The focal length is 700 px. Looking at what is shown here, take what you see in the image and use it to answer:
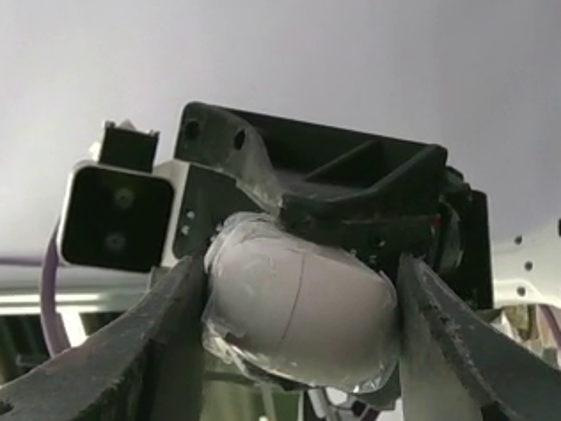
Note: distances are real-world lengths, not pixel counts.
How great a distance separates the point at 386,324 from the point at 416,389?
0.015 meters

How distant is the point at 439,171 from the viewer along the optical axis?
0.204 metres

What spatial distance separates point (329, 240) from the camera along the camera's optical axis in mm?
158

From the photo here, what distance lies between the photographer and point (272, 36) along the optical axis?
703 millimetres

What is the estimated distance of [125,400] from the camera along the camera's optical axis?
0.270 feet

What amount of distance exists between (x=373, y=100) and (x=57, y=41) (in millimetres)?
337

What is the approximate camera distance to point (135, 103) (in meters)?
0.762

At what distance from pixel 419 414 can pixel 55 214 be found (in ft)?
2.586

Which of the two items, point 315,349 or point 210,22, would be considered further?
point 210,22

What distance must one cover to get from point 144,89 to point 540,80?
417 millimetres

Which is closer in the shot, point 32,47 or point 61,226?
point 61,226

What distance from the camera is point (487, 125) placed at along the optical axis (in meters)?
0.729

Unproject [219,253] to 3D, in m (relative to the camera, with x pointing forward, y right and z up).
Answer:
(0.143, -0.012, -0.008)

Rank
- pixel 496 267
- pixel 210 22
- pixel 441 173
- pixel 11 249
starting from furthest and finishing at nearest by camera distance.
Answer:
pixel 11 249
pixel 210 22
pixel 496 267
pixel 441 173

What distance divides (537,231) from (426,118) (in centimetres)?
28.6

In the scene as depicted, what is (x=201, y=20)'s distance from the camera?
0.702 metres

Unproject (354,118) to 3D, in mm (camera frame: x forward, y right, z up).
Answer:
(742, 80, 99)

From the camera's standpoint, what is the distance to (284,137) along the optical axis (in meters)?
0.238

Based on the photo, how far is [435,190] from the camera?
0.204m

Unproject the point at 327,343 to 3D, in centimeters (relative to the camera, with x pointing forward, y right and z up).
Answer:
(13.6, 0.9, -2.6)

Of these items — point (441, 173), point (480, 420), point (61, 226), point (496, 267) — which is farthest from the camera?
point (496, 267)

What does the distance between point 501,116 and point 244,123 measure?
55.2cm

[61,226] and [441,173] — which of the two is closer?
[441,173]
